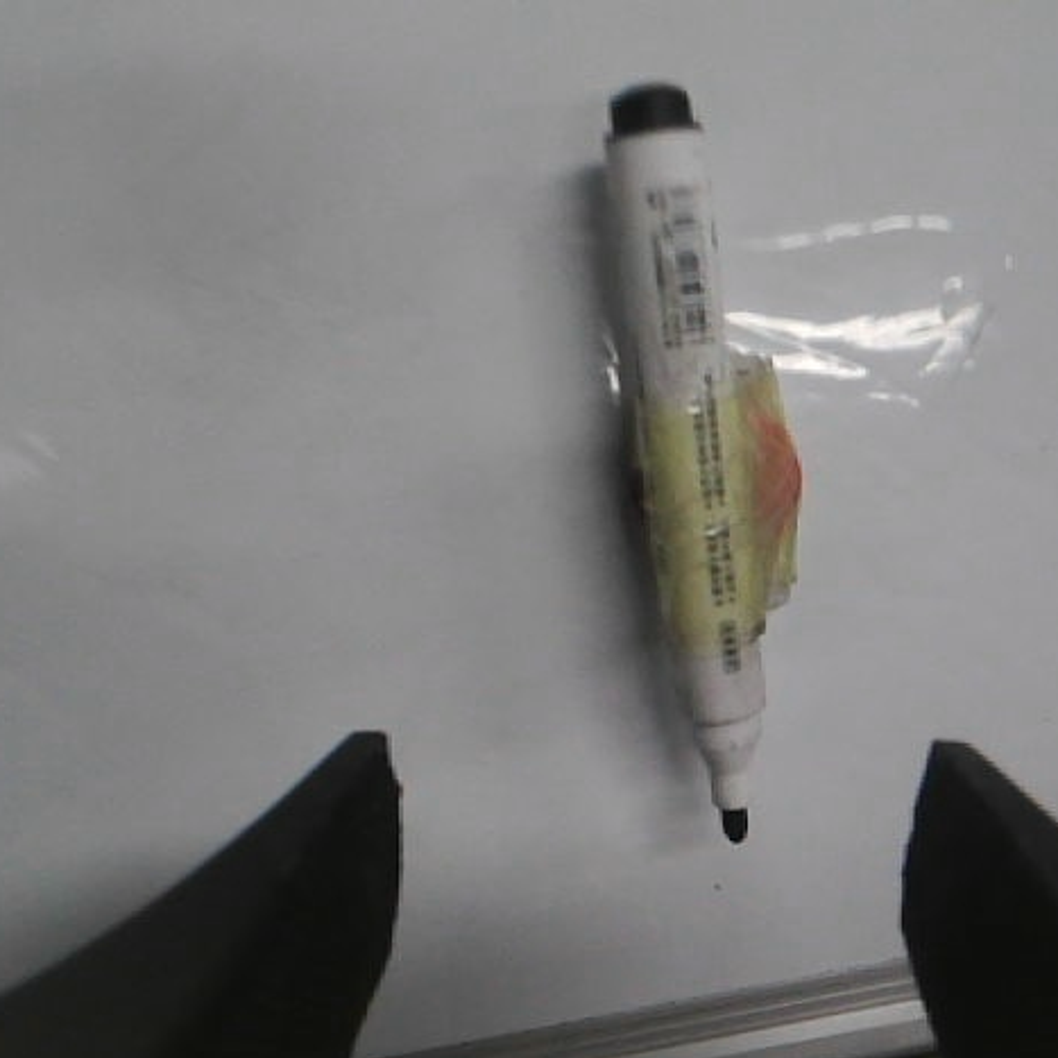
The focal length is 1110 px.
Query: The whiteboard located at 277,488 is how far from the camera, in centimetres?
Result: 20.0
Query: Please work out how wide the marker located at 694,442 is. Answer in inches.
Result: 0.7
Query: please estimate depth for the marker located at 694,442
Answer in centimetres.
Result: 18.0
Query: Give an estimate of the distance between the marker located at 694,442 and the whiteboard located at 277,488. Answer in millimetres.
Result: 77
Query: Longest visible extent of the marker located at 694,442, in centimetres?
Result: 13.8
